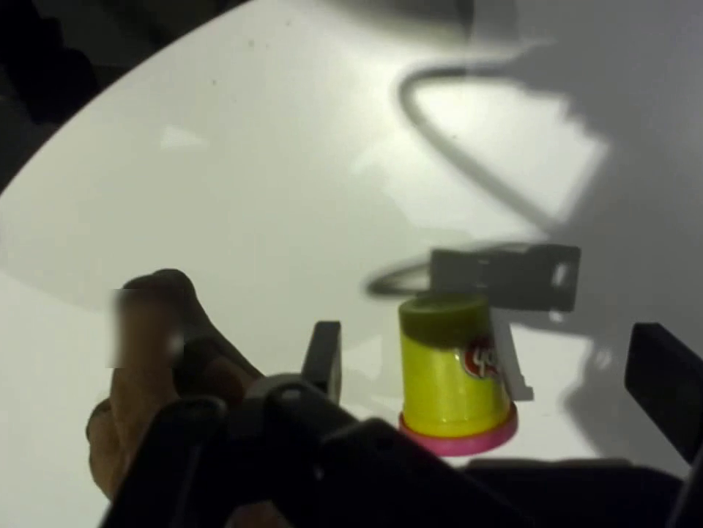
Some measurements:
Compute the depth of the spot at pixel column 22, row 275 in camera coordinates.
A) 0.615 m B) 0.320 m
B)
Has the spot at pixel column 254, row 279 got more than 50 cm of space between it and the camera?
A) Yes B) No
B)
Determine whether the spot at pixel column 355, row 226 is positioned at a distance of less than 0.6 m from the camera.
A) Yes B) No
A)
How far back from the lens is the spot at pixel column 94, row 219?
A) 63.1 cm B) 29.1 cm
B)
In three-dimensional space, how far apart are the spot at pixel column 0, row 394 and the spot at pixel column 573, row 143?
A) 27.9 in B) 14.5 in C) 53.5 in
B)
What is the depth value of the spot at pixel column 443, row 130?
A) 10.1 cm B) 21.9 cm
B)
